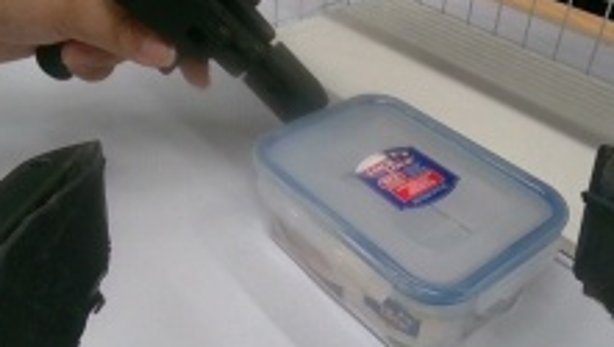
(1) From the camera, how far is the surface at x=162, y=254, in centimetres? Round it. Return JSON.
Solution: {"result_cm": 30}
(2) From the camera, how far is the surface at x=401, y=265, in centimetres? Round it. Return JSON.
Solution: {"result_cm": 23}
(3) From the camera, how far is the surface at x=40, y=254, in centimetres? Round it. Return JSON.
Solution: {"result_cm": 7}
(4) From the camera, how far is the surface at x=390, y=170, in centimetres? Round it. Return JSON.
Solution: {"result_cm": 27}
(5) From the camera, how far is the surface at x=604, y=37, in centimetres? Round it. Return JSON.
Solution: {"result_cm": 49}
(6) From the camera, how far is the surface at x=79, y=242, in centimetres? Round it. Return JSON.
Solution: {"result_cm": 8}
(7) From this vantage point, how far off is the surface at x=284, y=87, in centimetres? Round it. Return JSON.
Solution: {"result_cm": 30}
